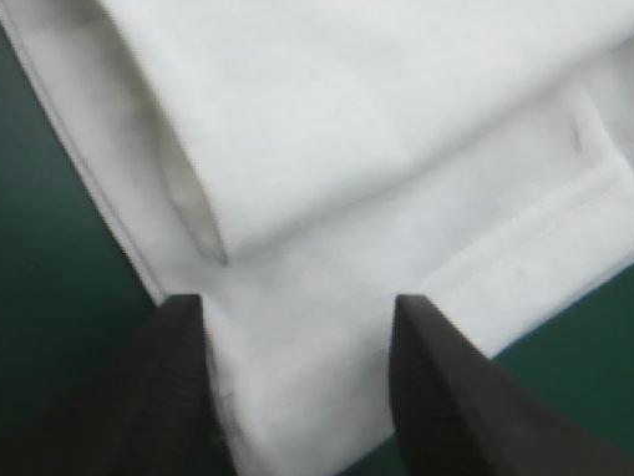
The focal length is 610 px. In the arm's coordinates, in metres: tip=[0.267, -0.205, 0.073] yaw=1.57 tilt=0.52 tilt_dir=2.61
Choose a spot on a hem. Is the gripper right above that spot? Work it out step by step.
Hem: pixel (302, 409)
Spot straight below the gripper: (294, 333)
Error right in the image ≈ 0.001 m
Error up in the image ≈ -0.015 m
Image right, in the arm's axes = (cos(yaw), sin(yaw)) = (cos(1.57), sin(1.57)) = (0.001, 1.000)
Image up, in the arm's axes = (-sin(yaw), cos(yaw)) = (-1.000, 0.001)
Move = error right × image right + error up × image up = 0.001 × (0.001, 1.000) + (-0.015) × (-1.000, 0.001) = (0.015, 0.001) m
Goal = tip + move = (0.267, -0.205) + (0.015, 0.001) = (0.282, -0.204) m
Distance to move = √(0.015² + 0.001²) = 0.015 m
Lined up (within 0.02 m)? 0.015 < 0.02, so yes
